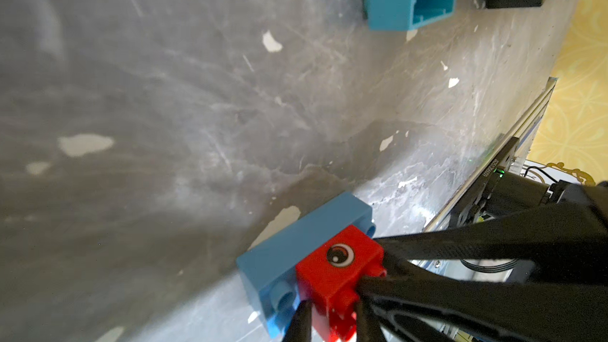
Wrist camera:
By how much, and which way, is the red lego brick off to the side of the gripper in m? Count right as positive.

+0.007

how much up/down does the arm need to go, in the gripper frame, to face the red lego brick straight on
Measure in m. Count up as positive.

+0.016

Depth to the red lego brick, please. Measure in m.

0.099

